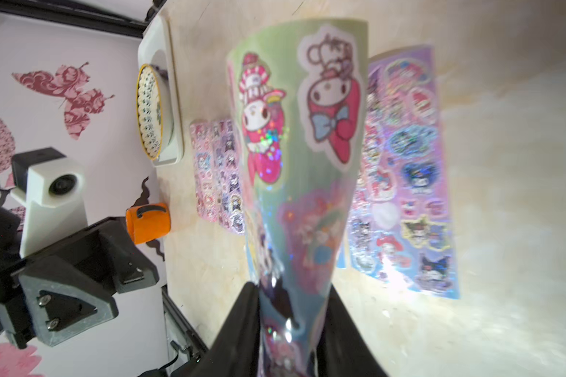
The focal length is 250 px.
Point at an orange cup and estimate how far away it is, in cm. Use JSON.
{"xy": [147, 218], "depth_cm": 59.9}
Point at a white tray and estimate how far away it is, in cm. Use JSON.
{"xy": [154, 54], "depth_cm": 57.7}
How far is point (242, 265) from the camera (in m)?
0.391
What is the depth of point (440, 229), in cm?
17.5
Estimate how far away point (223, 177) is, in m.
0.395
